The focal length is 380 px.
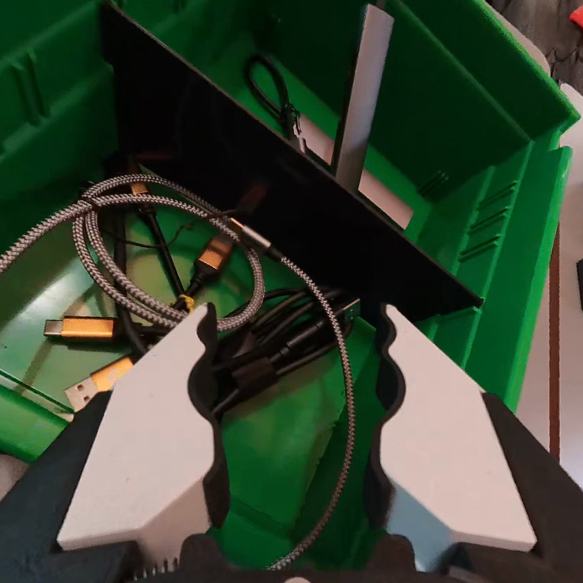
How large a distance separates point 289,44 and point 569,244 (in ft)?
1.09

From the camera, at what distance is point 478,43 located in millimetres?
235

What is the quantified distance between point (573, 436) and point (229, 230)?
332mm

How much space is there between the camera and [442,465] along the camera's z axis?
68 mm

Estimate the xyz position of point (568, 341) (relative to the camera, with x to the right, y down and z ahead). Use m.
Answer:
(0.259, 0.050, 0.344)

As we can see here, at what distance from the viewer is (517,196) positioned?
0.23 m

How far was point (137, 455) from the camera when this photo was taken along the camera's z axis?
7.1 centimetres

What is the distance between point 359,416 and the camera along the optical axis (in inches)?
7.87

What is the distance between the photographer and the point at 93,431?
0.251 ft

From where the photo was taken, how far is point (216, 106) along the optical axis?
6.51 inches

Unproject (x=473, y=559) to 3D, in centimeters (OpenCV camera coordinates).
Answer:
(2.8, 4.2, 5.2)

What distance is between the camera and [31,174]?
16.2cm

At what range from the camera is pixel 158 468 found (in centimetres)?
6.8

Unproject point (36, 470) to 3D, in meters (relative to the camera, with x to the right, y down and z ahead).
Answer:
(-0.048, 0.034, 0.068)
